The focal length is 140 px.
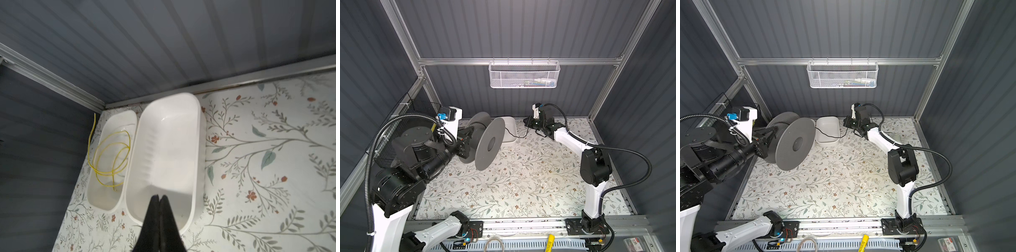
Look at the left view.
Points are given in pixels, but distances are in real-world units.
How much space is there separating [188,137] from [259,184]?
15.0 centimetres

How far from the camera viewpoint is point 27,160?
0.483 m

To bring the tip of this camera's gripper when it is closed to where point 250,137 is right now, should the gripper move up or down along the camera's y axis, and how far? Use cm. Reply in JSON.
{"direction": "up", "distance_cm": 2.9}

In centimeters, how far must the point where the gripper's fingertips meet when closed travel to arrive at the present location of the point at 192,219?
14.4

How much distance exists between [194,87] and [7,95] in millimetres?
614

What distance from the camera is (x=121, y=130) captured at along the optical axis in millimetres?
469

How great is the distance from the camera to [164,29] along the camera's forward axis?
0.882 feet

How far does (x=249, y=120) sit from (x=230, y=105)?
1.85 inches

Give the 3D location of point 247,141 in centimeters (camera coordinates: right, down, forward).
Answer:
(14.2, 2.5, 26.4)

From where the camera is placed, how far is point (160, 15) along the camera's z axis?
9.65 inches

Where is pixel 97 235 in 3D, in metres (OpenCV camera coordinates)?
(-0.202, 0.290, 0.395)

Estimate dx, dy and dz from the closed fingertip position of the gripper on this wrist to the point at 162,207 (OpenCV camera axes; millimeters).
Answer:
(3, -6, -15)

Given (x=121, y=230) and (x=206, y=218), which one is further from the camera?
(x=121, y=230)

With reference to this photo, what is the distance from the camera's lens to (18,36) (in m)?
0.364

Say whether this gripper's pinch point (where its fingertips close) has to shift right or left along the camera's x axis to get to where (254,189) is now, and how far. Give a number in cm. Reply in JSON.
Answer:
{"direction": "right", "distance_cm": 14.2}

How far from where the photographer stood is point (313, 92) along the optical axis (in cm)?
23.5

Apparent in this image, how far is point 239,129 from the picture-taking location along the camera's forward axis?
27.8 cm

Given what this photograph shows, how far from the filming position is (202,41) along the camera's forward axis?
0.908ft

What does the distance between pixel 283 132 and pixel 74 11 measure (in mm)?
434

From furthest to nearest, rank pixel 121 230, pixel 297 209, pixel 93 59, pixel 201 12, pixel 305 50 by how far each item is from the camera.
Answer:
pixel 93 59
pixel 121 230
pixel 305 50
pixel 201 12
pixel 297 209

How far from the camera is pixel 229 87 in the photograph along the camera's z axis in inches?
13.18

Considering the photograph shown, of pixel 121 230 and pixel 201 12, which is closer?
pixel 201 12

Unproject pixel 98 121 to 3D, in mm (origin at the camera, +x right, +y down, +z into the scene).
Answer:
(-350, -24, 690)

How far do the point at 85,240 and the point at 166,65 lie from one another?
52.7 cm

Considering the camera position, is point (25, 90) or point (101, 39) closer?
point (101, 39)

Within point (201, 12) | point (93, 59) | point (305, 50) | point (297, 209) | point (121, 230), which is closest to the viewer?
point (297, 209)

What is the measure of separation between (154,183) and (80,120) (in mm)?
492
